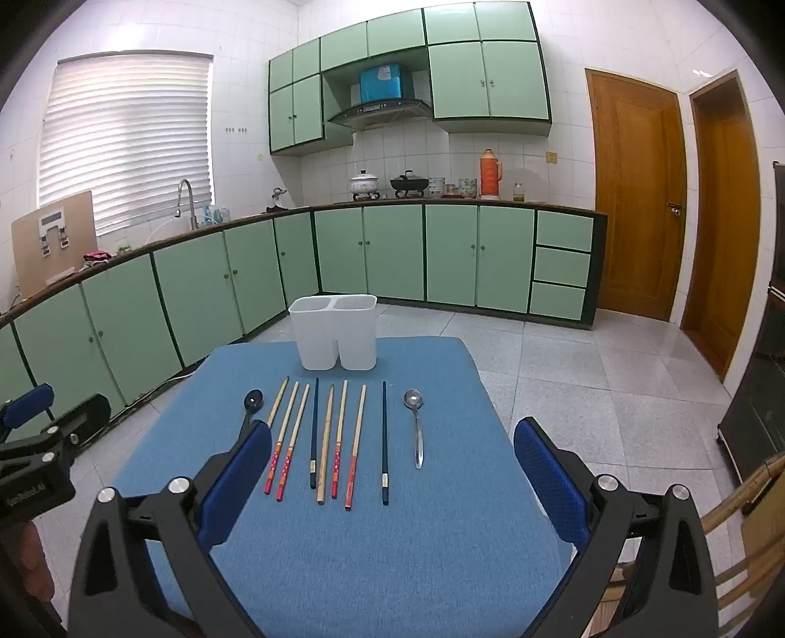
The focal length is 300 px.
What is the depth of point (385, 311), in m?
2.184
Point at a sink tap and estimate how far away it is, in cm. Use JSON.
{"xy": [195, 222], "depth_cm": 165.2}
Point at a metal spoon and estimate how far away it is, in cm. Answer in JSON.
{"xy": [412, 399], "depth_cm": 44.7}
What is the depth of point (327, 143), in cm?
219.5
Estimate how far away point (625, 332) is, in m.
1.684
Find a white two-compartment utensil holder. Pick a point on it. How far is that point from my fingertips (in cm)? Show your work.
Where the fingertips would meet: at (395, 417), depth ≈ 12.9 cm
White two-compartment utensil holder: at (331, 326), depth ≈ 50.9 cm
Ahead = object depth - fingertip depth = 50.9 - 12.9 = 38.0 cm
Right of the fingertips ≈ -10.6 cm
Down from the fingertips ≈ -5.0 cm
Straight-line distance = sqrt(ahead^2 + right^2 + down^2) = sqrt(38.0^2 + (-10.6)^2 + (-5.0)^2) = 39.8 cm
